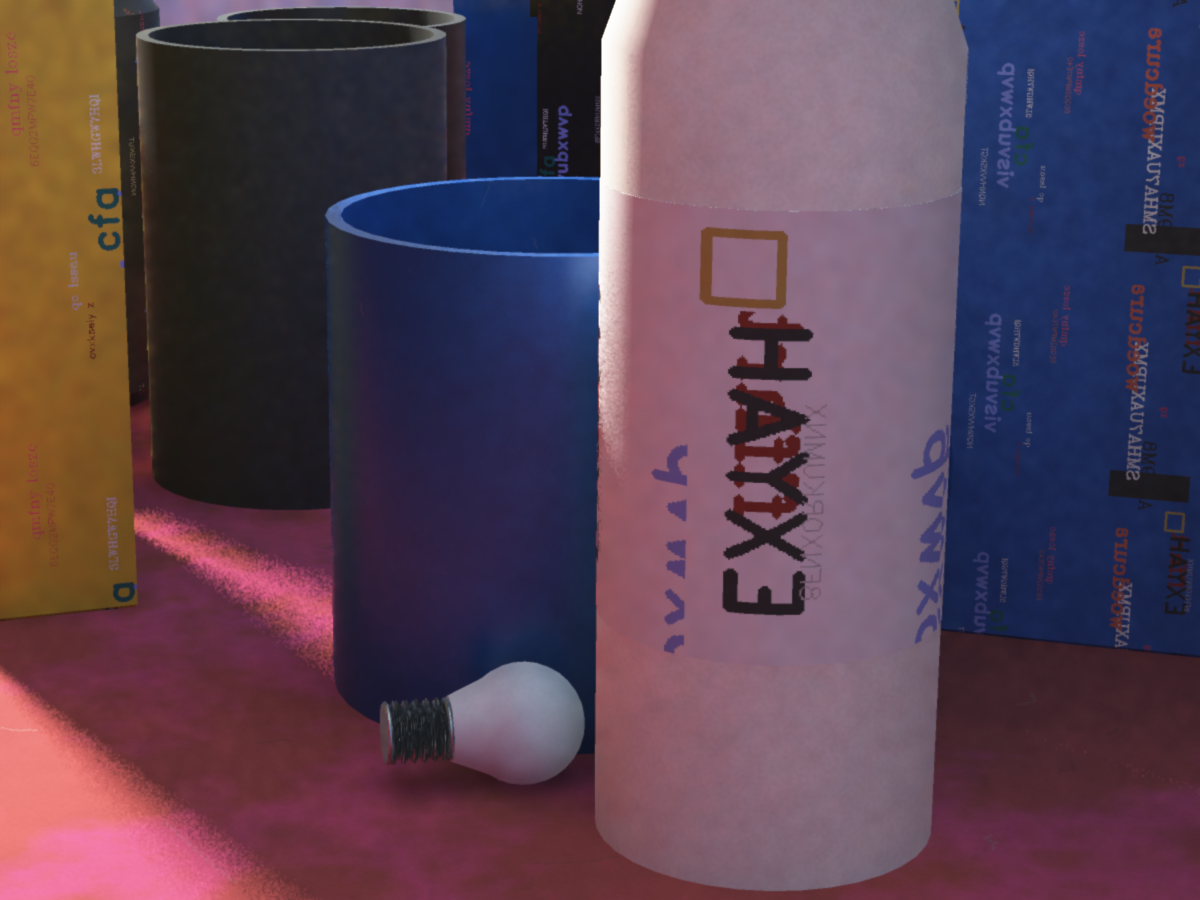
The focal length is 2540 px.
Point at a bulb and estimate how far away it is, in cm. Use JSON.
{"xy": [492, 725], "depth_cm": 45.7}
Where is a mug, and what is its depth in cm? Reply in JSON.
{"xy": [261, 231], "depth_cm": 62.0}
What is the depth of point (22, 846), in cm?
44.0
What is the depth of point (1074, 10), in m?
0.512
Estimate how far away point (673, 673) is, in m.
0.421
